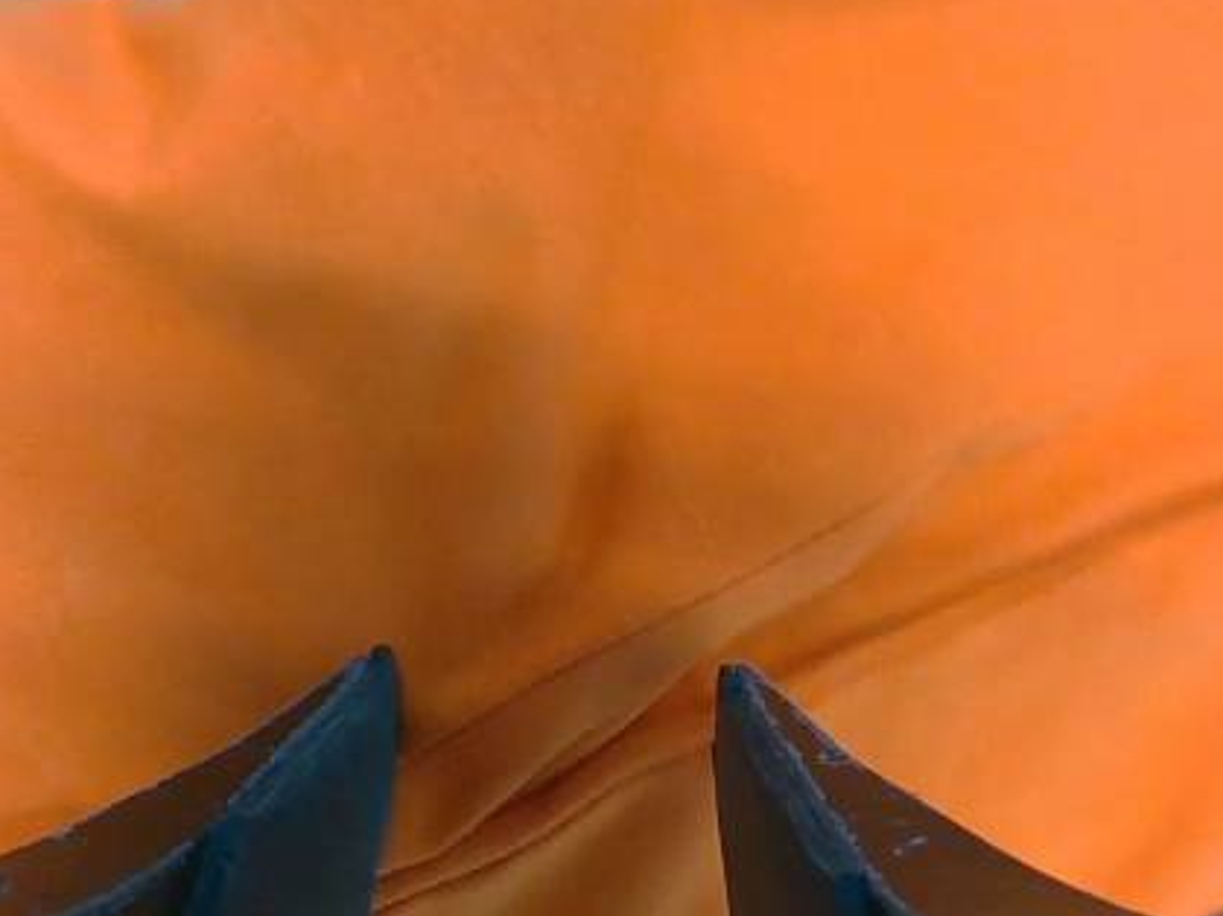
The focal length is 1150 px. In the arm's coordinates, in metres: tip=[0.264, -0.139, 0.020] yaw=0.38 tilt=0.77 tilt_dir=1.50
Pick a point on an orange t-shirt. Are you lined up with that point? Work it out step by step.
Orange t-shirt: at (631, 281)
Going straight down, the gripper lands at: (520, 658)
Offset right in the image ≈ 0.015 m
Offset up in the image ≈ 0.052 m
Image right, in the arm's axes = (cos(yaw), sin(yaw)) = (cos(0.38), sin(0.38)) = (0.929, 0.371)
Image up, in the arm's axes = (-sin(yaw), cos(yaw)) = (-0.371, 0.929)
Move = offset right × image right + offset up × image up = 0.015 × (0.929, 0.371) + 0.052 × (-0.371, 0.929) = (-0.005, 0.054) m
New position = tip + move = (0.264, -0.139) + (-0.005, 0.054) = (0.259, -0.085) m
Length of the move = √((-0.005)² + 0.054²) = 0.054 m
Lined up (within 0.02 m)? 0.054 ≥ 0.02, so no
